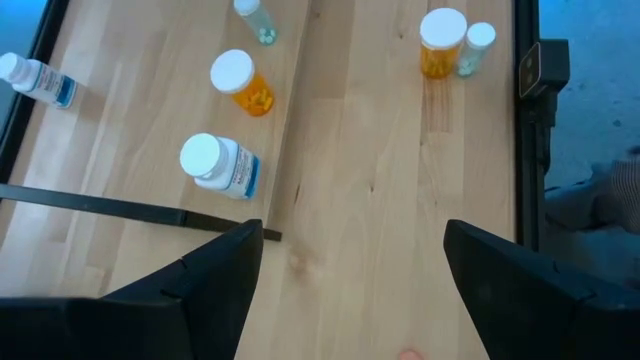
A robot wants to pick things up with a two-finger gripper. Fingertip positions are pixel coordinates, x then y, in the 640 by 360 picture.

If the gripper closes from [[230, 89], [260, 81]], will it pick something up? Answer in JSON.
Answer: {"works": false, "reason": "too_narrow"}

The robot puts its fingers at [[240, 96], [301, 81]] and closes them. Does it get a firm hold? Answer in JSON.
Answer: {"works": false, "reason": "finger_hits_object"}

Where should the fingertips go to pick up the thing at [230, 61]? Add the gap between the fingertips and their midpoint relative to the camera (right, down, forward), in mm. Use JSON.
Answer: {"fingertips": [[221, 106], [268, 65]], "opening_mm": 66, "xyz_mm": [-82, -103, 343]}

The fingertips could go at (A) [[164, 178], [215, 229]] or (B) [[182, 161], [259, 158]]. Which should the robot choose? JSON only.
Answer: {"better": "B", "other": "misses"}

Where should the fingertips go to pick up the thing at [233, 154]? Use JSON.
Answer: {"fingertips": [[215, 207], [222, 125]]}

